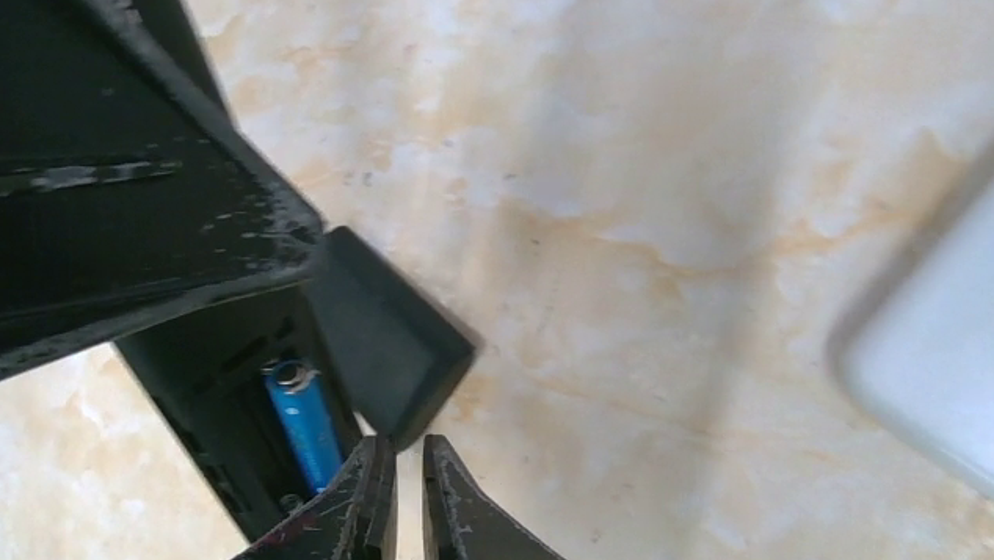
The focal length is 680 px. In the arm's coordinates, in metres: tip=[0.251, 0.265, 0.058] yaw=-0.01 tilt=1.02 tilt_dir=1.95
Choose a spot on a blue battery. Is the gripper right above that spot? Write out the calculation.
Blue battery: at (292, 378)
Where the gripper would land: (491, 436)
Offset right in the picture ~ -0.021 m
Offset up in the picture ~ 0.015 m
Picture right, in the arm's axes = (cos(yaw), sin(yaw)) = (cos(-0.01), sin(-0.01)) = (1.000, -0.010)
Picture up, in the arm's axes = (-sin(yaw), cos(yaw)) = (0.010, 1.000)
Move = offset right * picture right + offset up * picture up = -0.021 * (1.000, -0.010) + 0.015 * (0.010, 1.000) = (-0.021, 0.015) m
Target = tip + move = (0.251, 0.265) + (-0.021, 0.015) = (0.230, 0.280) m
Distance to move = sqrt((-0.021)**2 + 0.015**2) = 0.026 m
Lined up (within 0.02 m)? 0.026 >= 0.02, so no
